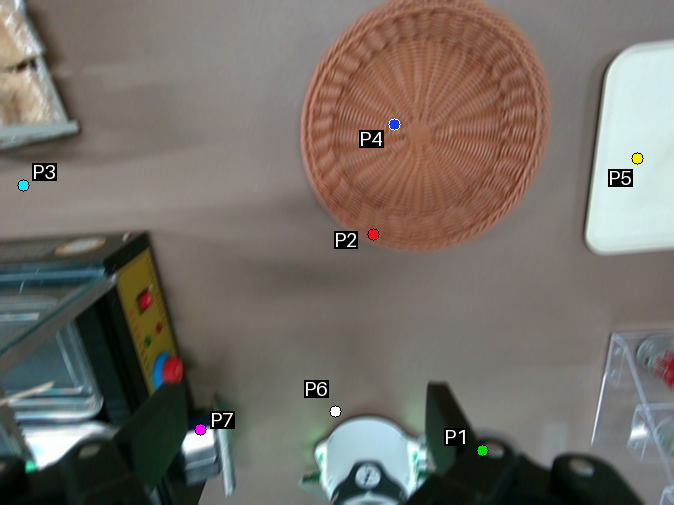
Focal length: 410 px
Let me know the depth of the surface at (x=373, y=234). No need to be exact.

54cm.

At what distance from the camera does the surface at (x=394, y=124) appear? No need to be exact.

52cm.

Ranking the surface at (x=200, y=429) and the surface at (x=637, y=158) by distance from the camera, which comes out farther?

The surface at (x=200, y=429).

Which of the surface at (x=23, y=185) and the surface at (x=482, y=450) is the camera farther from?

The surface at (x=23, y=185).

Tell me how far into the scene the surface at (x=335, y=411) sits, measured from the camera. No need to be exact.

72cm.

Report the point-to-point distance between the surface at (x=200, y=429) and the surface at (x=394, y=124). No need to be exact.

56cm.

